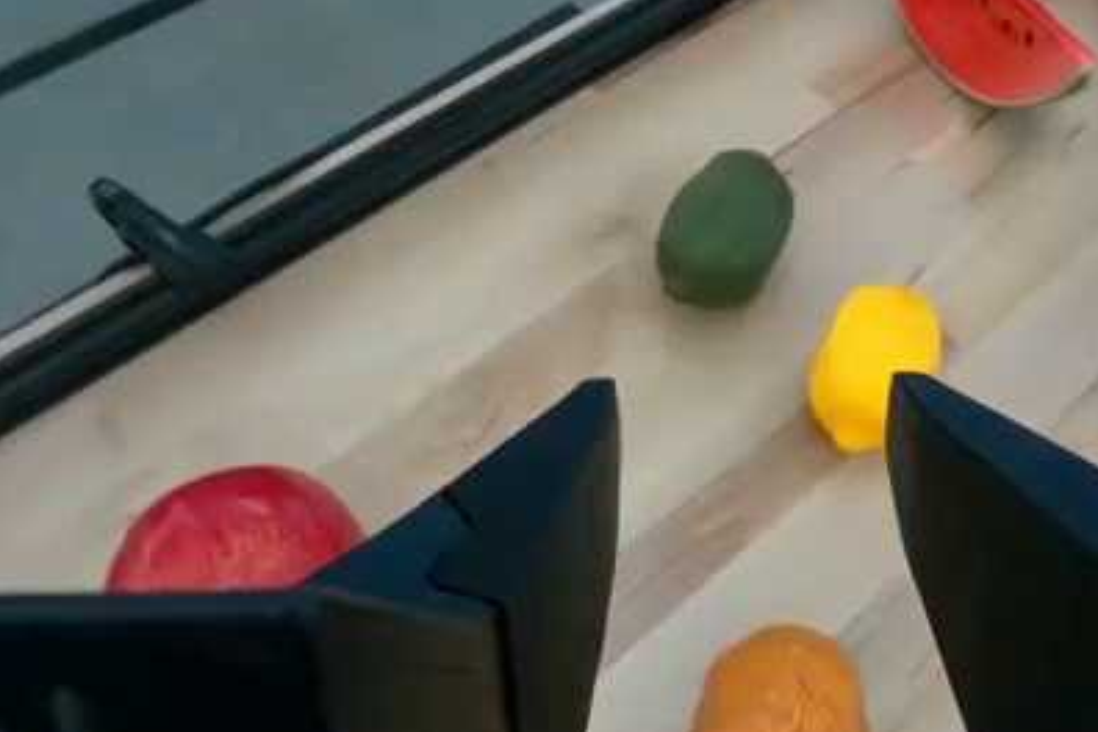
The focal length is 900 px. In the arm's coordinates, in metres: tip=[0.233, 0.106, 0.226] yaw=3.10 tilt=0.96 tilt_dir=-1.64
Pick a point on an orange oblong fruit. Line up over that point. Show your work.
Orange oblong fruit: pixel (780, 705)
Spot straight below the gripper: (675, 718)
Error right in the picture ≈ 0.029 m
Error up in the picture ≈ -0.004 m
Picture right, in the arm's axes = (cos(yaw), sin(yaw)) = (cos(3.10), sin(3.10)) = (-0.999, 0.042)
Picture up, in the arm's axes = (-sin(yaw), cos(yaw)) = (-0.042, -0.999)
Move = error right × picture right + error up × picture up = 0.029 × (-0.999, 0.042) + (-0.004) × (-0.042, -0.999) = (-0.029, 0.005) m
New position = tip + move = (0.233, 0.106) + (-0.029, 0.005) = (0.204, 0.111) m
Distance to move = √((-0.029)² + 0.005²) = 0.029 m
Already lined up (within 0.02 m)? 0.029 ≥ 0.02, so no
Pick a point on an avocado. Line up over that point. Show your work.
Avocado: pixel (730, 214)
Spot straight below the gripper: (675, 718)
Error right in the picture ≈ 0.022 m
Error up in the picture ≈ 0.180 m
Picture right, in the arm's axes = (cos(yaw), sin(yaw)) = (cos(3.10), sin(3.10)) = (-0.999, 0.042)
Picture up, in the arm's axes = (-sin(yaw), cos(yaw)) = (-0.042, -0.999)
Move = error right × picture right + error up × picture up = 0.022 × (-0.999, 0.042) + 0.180 × (-0.042, -0.999) = (-0.030, -0.179) m
New position = tip + move = (0.233, 0.106) + (-0.030, -0.179) = (0.203, -0.073) m
Distance to move = √((-0.030)² + (-0.179)²) = 0.181 m
Already lined up (within 0.02 m)? 0.181 ≥ 0.02, so no
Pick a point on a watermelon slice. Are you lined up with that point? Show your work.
Watermelon slice: pixel (988, 34)
Spot straight below the gripper: (675, 718)
Error right in the picture ≈ 0.152 m
Error up in the picture ≈ 0.291 m
Picture right, in the arm's axes = (cos(yaw), sin(yaw)) = (cos(3.10), sin(3.10)) = (-0.999, 0.042)
Picture up, in the arm's axes = (-sin(yaw), cos(yaw)) = (-0.042, -0.999)
Move = error right × picture right + error up × picture up = 0.152 × (-0.999, 0.042) + 0.291 × (-0.042, -0.999) = (-0.164, -0.284) m
New position = tip + move = (0.233, 0.106) + (-0.164, -0.284) = (0.069, -0.178) m
Distance to move = √((-0.164)² + (-0.284)²) = 0.328 m
Lined up (within 0.02 m)? 0.328 ≥ 0.02, so no
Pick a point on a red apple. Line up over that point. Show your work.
Red apple: pixel (245, 530)
Spot straight below the gripper: (675, 718)
Error right in the picture ≈ -0.133 m
Error up in the picture ≈ 0.042 m
Picture right, in the arm's axes = (cos(yaw), sin(yaw)) = (cos(3.10), sin(3.10)) = (-0.999, 0.042)
Picture up, in the arm's axes = (-sin(yaw), cos(yaw)) = (-0.042, -0.999)
Move = error right × picture right + error up × picture up = -0.133 × (-0.999, 0.042) + 0.042 × (-0.042, -0.999) = (0.131, -0.048) m
New position = tip + move = (0.233, 0.106) + (0.131, -0.048) = (0.364, 0.058) m
Distance to move = √(0.131² + (-0.048)²) = 0.140 m
Already lined up (within 0.02 m)? 0.140 ≥ 0.02, so no
